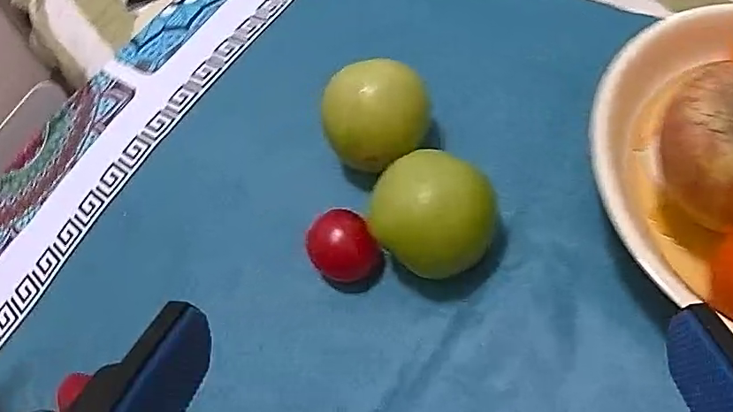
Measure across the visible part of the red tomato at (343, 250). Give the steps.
Real size ~ 3.5 cm
Edge pixels: (323, 214), (361, 282)
Size in pixels = sqrt((361 - 323)**2 + (282 - 214)**2) = 78 px
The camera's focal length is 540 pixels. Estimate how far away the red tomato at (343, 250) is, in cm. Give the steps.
Distance = focal length * real size / size in pixels = 540 * 3.5 / 78 = 24.2 cm
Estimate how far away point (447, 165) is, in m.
0.217
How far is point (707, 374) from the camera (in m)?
0.088
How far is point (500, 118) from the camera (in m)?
0.289
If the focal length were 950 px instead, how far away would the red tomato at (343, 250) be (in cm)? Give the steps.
Distance = focal length * real size / size in pixels = 950 * 3.5 / 78 = 42.6 cm
